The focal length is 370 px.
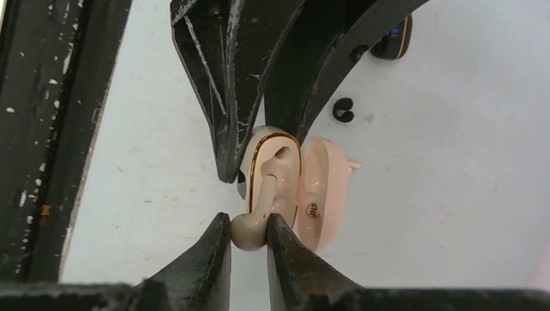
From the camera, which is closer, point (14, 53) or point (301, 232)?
point (301, 232)

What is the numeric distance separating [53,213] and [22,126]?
0.277ft

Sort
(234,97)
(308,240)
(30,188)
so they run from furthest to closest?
(30,188) > (308,240) > (234,97)

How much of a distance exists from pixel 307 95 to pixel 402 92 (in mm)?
310

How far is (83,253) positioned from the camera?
321mm

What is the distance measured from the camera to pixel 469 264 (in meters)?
0.559

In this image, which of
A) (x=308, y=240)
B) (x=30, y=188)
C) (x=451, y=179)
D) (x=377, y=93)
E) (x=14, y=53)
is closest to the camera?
(x=308, y=240)

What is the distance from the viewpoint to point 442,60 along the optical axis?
450 millimetres

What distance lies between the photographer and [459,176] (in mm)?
508

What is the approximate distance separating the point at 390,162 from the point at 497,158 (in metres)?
0.190

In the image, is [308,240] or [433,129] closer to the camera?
[308,240]

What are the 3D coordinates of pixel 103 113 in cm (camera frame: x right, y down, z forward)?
(-14.6, -3.6, 30.6)

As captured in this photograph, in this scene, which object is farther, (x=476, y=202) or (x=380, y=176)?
(x=476, y=202)

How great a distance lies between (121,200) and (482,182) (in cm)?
47.5

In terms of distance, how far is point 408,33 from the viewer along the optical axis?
1.288 feet

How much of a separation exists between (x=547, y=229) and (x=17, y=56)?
2.499 feet

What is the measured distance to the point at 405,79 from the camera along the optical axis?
43.2 centimetres

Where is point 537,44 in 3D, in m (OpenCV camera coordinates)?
(0.345, -0.145, 0.514)

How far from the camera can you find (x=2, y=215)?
28.4cm

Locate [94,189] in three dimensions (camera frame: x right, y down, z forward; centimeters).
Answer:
(-16.0, 3.0, 31.5)

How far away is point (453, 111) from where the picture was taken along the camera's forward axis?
1.562 ft

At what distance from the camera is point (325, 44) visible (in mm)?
142

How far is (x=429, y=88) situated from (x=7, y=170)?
1.448 ft
